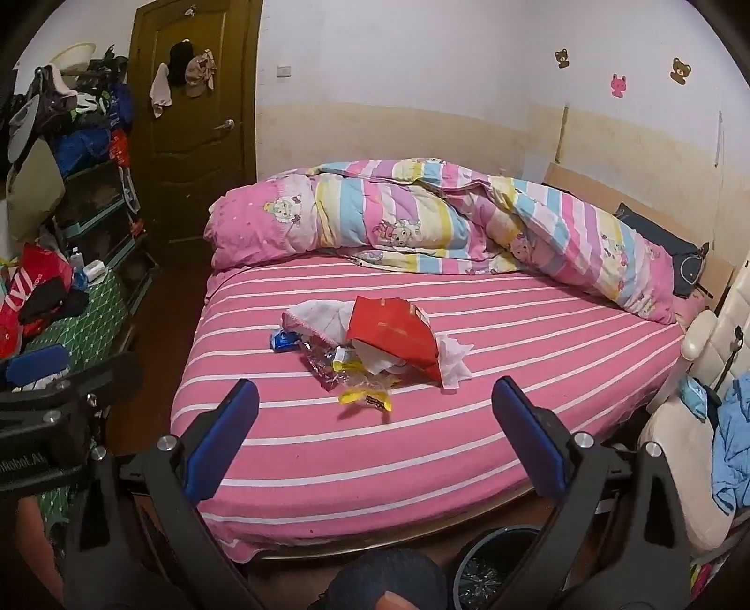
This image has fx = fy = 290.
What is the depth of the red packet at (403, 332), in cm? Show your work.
Physical size ≈ 16.3 cm
Edges: (353, 309), (437, 348)
Size in pixels = √((437 − 353)² + (348 − 309)²) = 93 px
Depth = focal length × physical size / size in pixels = 290 × 16.3 / 93 = 50.8 cm
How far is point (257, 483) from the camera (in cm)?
33.5
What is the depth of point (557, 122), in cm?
153.9
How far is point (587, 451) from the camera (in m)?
0.061
